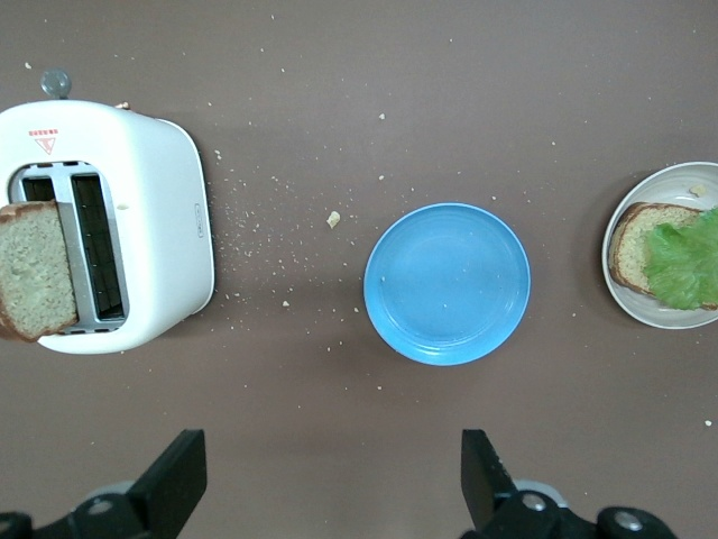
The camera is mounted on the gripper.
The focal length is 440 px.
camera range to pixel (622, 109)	497 millimeters
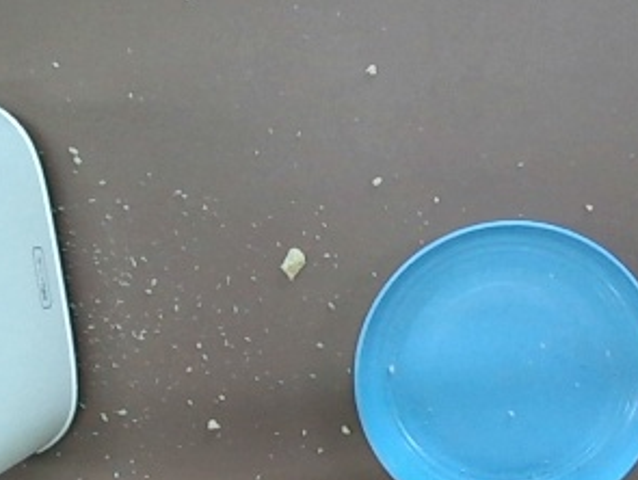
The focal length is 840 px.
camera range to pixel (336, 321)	548 millimeters
